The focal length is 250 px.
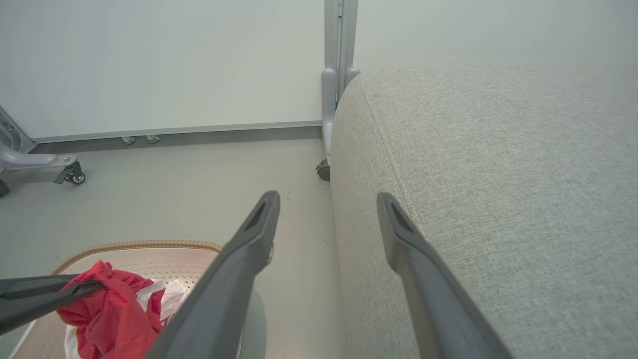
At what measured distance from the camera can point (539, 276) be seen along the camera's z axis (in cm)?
14.3

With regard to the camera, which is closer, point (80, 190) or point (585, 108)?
point (585, 108)

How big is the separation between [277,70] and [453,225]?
2.012 feet

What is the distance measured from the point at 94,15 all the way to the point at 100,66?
127 mm

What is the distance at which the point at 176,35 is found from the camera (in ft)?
1.899

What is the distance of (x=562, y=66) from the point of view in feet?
1.076

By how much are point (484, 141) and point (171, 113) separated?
2.576 feet

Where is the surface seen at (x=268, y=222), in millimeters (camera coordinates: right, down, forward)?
(-18, 16, 90)

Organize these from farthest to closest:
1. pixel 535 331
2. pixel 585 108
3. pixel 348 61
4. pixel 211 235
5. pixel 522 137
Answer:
pixel 348 61 > pixel 211 235 > pixel 585 108 > pixel 522 137 > pixel 535 331

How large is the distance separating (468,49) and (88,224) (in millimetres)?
1087

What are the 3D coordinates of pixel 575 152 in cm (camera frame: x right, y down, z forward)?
(22.3, -2.3, 20.2)

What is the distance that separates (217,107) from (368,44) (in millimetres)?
458

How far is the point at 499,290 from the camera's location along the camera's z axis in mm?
146

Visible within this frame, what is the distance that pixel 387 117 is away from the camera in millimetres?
296

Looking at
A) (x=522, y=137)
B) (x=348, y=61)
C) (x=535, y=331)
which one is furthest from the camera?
(x=348, y=61)

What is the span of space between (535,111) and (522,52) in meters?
0.598

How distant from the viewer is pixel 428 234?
18.7cm

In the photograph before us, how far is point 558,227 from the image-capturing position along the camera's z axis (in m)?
0.159

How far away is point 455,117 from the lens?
25.8 cm

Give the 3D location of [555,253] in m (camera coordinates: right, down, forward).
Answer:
(0.151, 0.047, 0.149)

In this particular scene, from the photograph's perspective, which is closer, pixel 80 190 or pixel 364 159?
pixel 364 159

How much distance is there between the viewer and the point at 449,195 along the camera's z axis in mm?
198

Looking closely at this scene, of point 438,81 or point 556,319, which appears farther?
point 438,81
